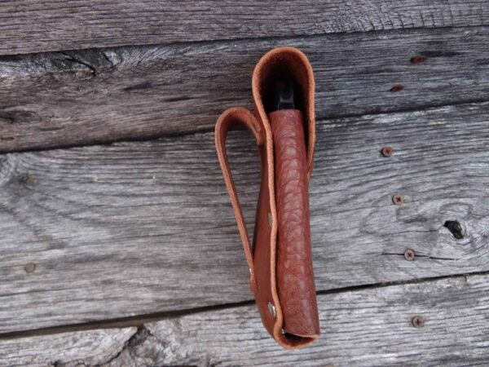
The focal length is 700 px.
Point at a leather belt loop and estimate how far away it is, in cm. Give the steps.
Position in the image: (230, 185)
Opposite edges: (231, 108), (253, 291)
Apparent size = √((253 − 231)² + (291 − 108)²) = 184 px
True size ≈ 10.1 cm
Depth = focal length × true size / apparent size = 700 × 10.1 / 184 = 38.4 cm
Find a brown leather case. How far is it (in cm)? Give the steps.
Position in the image: (279, 199)
Opposite edges: (274, 50), (286, 346)
Apparent size = √((286 − 274)² + (346 − 50)²) = 296 px
True size ≈ 14.8 cm
Depth = focal length × true size / apparent size = 700 × 14.8 / 296 = 35.0 cm
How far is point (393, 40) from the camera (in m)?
0.392
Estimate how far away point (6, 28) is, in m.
0.366
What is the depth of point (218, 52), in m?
0.384
